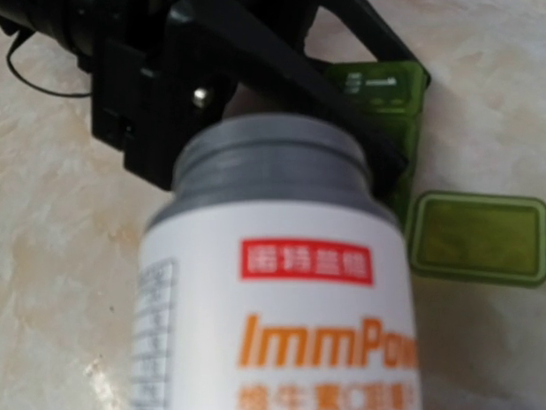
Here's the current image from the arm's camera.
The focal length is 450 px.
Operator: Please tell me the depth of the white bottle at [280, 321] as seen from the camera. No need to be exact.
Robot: 6 centimetres
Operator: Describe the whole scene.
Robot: A white bottle with a grey neck and a red and orange printed label fills the front of the view. Behind it are black mechanical parts and a green plastic container with a see-through green section to the right. Everything is seen against a pale, marbled surface, and the picture is a bit blurry.
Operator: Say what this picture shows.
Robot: A blurry close view of a labelled white bottle in front of black equipment and a green plastic container on a light marbled surface.
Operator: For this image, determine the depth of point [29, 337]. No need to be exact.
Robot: 17 centimetres
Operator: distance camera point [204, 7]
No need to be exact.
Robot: 11 centimetres
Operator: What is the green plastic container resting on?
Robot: It is resting on a pale, marbled surface.
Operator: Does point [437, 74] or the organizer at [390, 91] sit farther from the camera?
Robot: Point [437, 74]
